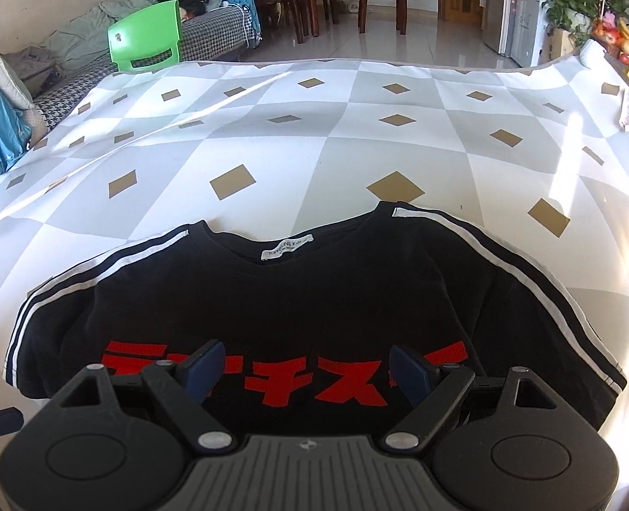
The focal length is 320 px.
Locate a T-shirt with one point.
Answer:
(305, 300)

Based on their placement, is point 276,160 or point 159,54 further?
point 159,54

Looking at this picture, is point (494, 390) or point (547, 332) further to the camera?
point (547, 332)

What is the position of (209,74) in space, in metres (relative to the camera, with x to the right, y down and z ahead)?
(-0.273, -0.479, 0.706)

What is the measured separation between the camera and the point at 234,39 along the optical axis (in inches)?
58.05

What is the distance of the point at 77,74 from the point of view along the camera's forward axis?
0.756 metres

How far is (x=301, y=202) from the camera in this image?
0.965 ft

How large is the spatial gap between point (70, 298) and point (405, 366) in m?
0.266

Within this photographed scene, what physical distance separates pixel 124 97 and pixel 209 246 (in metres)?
0.731

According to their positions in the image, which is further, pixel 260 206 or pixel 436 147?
pixel 436 147

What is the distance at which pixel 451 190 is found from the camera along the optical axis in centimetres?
29.2

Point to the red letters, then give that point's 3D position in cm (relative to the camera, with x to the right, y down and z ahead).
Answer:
(288, 381), at (-1.4, 6.9, 16.3)

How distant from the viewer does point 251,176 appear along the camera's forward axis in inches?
13.10

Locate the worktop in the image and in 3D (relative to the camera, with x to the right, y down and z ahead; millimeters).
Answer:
[348,155], at (38, -111, 340)

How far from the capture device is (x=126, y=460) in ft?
0.141

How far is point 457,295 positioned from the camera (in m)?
0.198

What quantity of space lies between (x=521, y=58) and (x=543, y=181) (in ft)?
7.388

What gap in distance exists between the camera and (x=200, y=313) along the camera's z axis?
0.202 metres

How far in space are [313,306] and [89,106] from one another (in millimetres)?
956

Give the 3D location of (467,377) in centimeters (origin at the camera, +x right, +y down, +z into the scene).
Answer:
(4.5, 3.5, 8.0)
